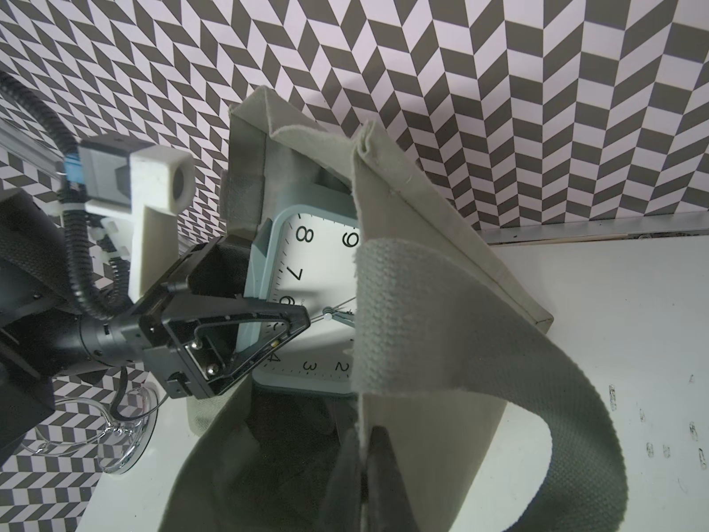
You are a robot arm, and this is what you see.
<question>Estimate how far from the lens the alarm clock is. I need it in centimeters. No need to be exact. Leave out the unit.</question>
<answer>22</answer>
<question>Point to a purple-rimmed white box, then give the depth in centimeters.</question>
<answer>No purple-rimmed white box in this image</answer>
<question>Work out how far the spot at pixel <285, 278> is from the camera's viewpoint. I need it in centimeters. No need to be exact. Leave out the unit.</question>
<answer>21</answer>
